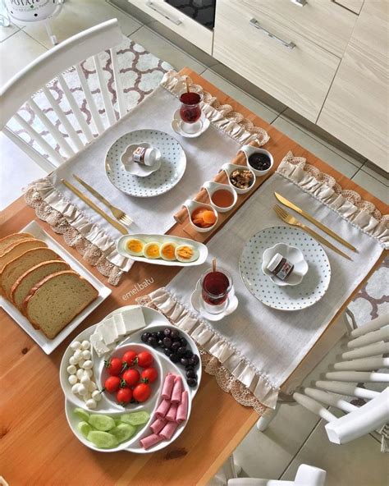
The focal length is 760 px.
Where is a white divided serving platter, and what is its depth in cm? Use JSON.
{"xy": [117, 409], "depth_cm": 150.9}
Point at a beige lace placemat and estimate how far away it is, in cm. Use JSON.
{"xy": [137, 208], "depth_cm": 171.1}
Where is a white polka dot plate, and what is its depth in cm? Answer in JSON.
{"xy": [287, 292], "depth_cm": 160.6}
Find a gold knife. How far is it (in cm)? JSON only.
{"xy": [313, 221], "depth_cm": 168.2}
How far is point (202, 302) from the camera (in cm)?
160.4
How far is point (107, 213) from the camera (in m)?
1.707
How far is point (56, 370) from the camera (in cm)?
155.9
